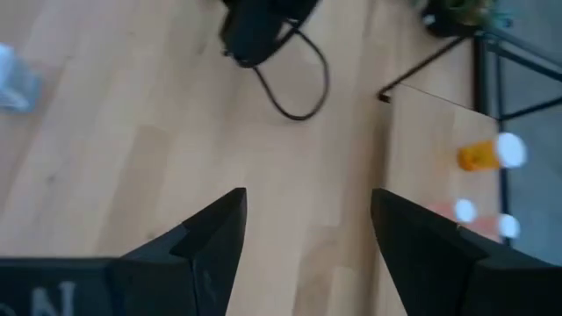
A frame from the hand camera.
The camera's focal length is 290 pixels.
The distance from the fingertips to the orange bottle is 39.0 centimetres.
